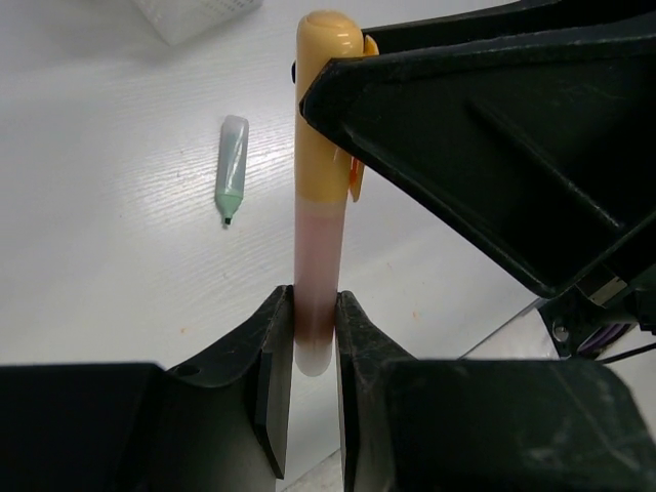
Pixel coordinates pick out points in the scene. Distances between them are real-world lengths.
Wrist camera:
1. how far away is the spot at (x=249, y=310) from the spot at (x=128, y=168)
157 mm
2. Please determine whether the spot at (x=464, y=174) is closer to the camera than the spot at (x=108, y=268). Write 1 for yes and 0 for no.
1
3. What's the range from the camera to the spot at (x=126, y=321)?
313 mm
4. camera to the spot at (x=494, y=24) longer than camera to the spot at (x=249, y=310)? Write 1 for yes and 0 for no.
0
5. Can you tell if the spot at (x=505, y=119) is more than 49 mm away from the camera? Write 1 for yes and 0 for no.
1
